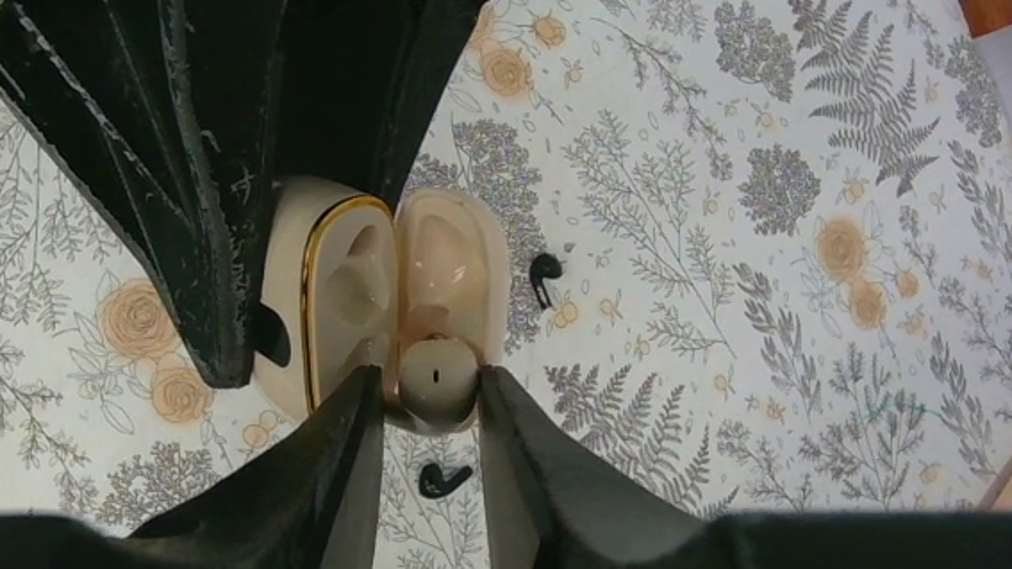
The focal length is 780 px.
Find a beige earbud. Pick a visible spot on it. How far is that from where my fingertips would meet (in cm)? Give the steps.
Where the fingertips would meet: at (429, 384), depth ≈ 14.9 cm
Beige earbud: at (439, 364), depth ≈ 14.2 cm
Ahead = object depth - fingertip depth = 14.2 - 14.9 = -0.7 cm
Right of the fingertips ≈ 0.2 cm
Down from the fingertips ≈ -0.4 cm
Total distance = √(ahead² + right² + down²) = √((-0.7)² + 0.2² + (-0.4)²) = 0.8 cm
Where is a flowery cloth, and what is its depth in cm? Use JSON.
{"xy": [718, 123], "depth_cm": 48.0}
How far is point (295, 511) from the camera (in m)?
0.079
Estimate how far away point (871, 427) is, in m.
0.496
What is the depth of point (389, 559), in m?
0.402
